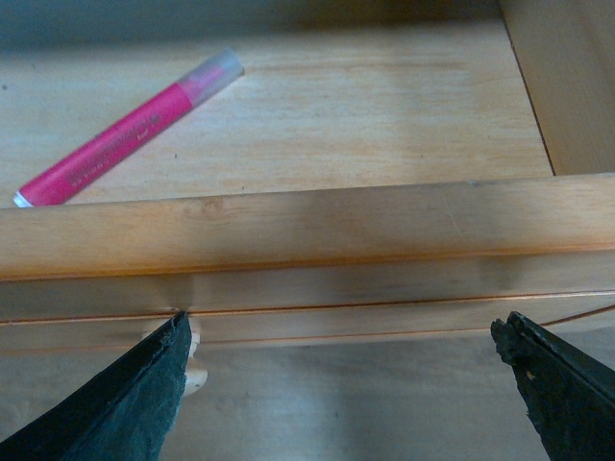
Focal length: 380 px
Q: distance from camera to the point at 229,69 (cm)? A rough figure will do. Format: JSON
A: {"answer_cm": 21}
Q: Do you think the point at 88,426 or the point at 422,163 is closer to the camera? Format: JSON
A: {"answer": "point at 88,426"}
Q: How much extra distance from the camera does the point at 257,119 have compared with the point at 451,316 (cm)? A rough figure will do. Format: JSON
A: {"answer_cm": 8}
